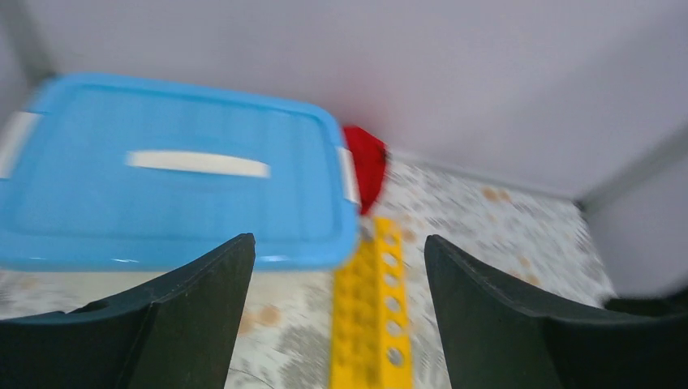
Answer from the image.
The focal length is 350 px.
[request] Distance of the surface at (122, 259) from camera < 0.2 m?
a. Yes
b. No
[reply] b. No
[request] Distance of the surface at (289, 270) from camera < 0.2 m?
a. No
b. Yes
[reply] a. No
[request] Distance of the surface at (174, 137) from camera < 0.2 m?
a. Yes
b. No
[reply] b. No
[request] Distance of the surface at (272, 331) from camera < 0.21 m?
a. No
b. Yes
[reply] a. No
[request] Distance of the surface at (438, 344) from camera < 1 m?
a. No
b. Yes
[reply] b. Yes
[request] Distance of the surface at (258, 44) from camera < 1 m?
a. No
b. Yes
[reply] b. Yes
